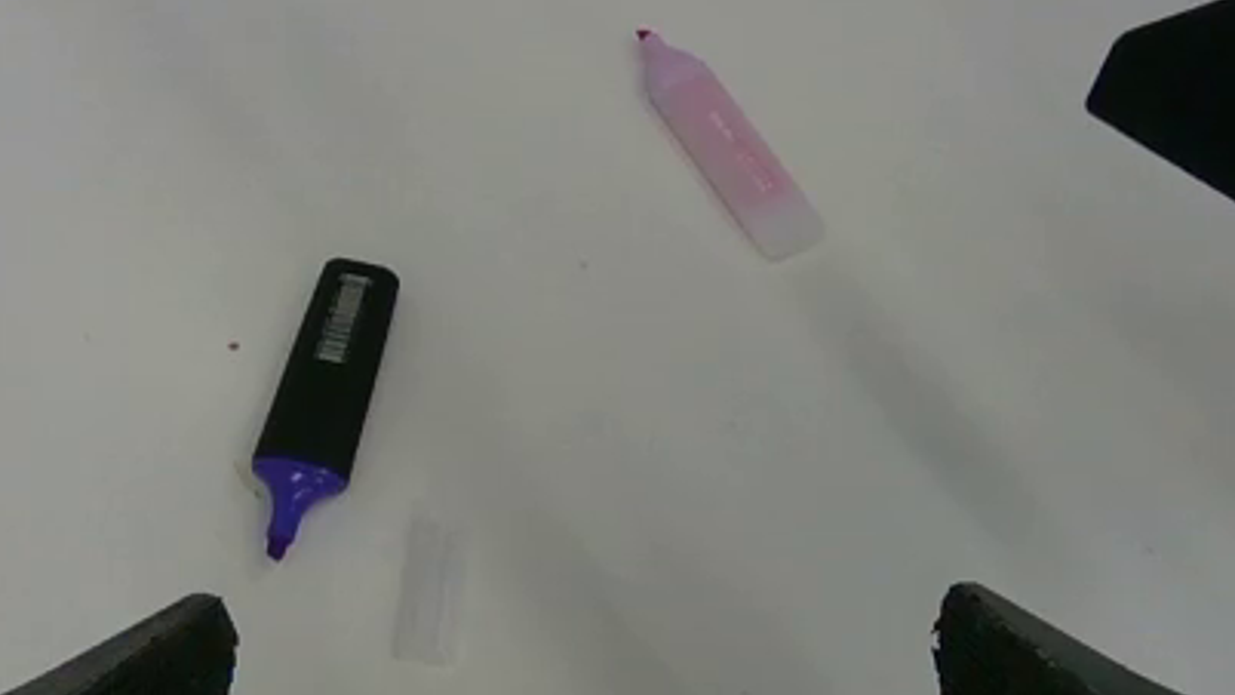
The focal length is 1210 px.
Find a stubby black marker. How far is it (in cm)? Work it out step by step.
Pixel: (327, 370)
Edge pixels: (276, 399), (365, 422)
Span in pixels = √((365 − 276)² + (422 − 399)²) = 92 px
Actual span ≈ 2.6 cm
Distance from the camera = focal length × actual span ÷ span in pixels = 1210 × 2.6 ÷ 92 = 34.2 cm
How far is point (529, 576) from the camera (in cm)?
34.2
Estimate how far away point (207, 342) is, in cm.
36.1
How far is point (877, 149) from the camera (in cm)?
43.0
